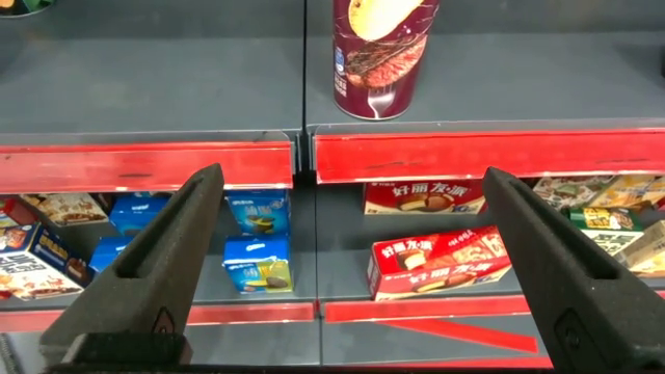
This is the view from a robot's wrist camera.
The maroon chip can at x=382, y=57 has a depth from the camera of 22.3 cm.
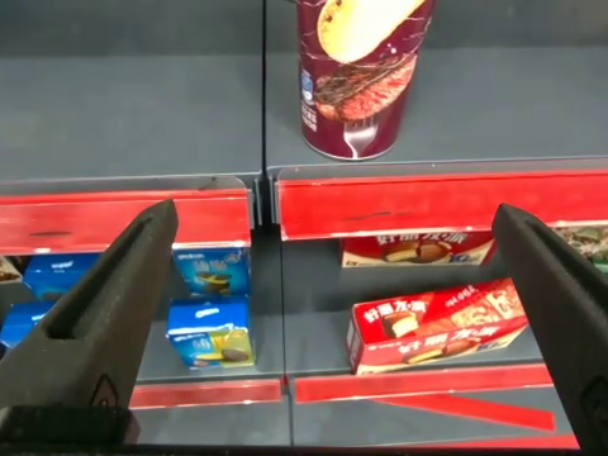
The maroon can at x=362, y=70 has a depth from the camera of 20.9 cm.
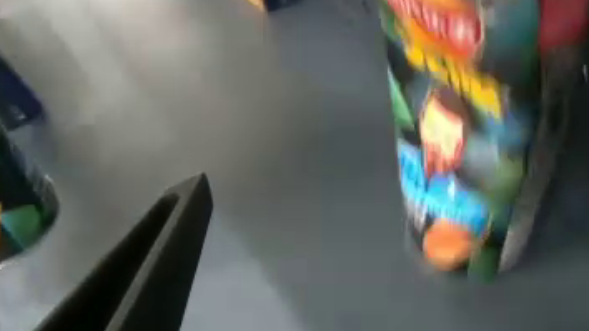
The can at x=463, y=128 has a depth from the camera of 20.6 cm.
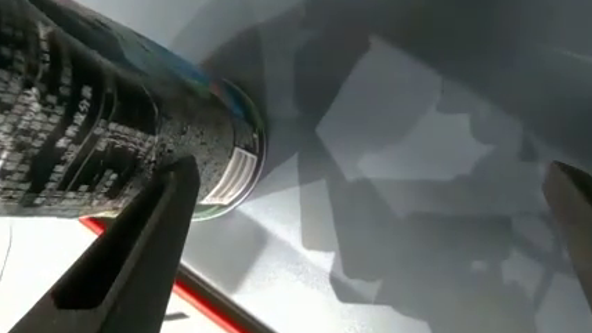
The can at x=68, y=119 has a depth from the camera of 10.2 cm.
